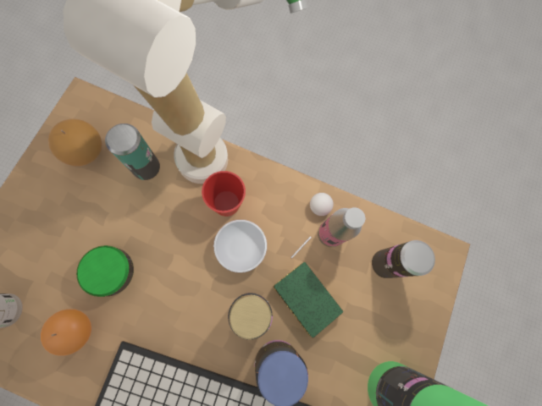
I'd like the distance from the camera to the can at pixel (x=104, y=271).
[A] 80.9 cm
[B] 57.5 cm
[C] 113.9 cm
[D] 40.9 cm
B

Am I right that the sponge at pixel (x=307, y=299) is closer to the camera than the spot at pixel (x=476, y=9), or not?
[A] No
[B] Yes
B

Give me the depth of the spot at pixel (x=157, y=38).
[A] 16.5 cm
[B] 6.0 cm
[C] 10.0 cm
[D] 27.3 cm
D

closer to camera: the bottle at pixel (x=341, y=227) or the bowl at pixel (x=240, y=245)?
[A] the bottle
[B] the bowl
A

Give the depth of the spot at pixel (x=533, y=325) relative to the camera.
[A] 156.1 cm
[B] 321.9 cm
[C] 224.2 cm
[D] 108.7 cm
A

